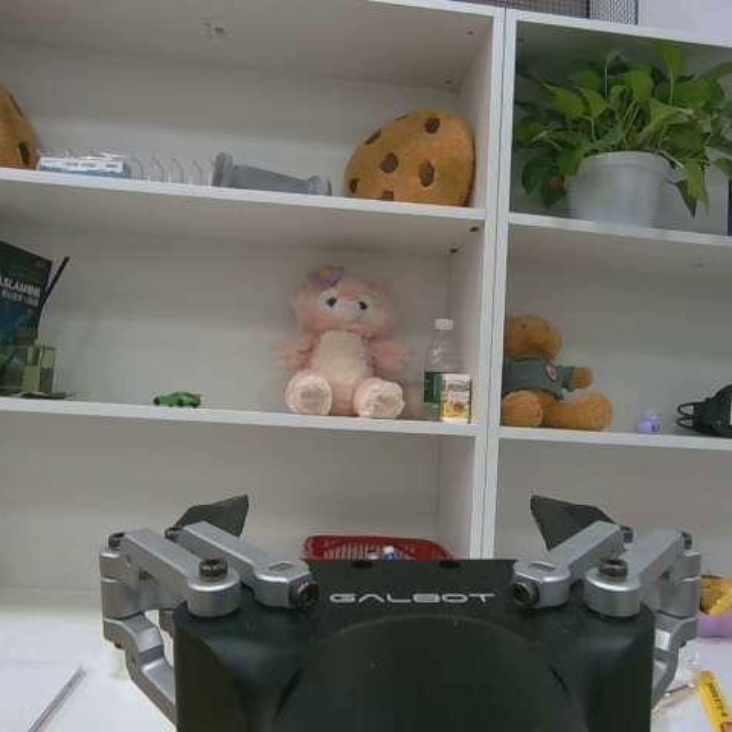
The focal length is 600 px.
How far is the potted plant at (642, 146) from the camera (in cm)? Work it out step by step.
Physical size ~ 27.8 cm
Opposite edges: (635, 61), (650, 225)
Apparent size = sqrt((650 - 635)**2 + (225 - 61)**2) = 165 px
Distance from the camera = focal length * physical size / apparent size = 600 * 27.8 / 165 = 101.1 cm
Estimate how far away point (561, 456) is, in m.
1.197
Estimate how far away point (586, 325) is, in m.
1.216
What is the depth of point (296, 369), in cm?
104.1
